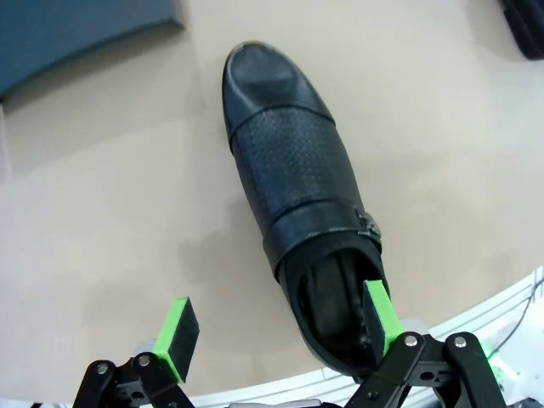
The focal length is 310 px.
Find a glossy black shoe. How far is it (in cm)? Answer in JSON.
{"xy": [321, 244], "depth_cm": 17.5}
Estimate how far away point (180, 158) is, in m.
0.249
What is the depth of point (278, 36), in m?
0.242
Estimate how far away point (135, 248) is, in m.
0.256
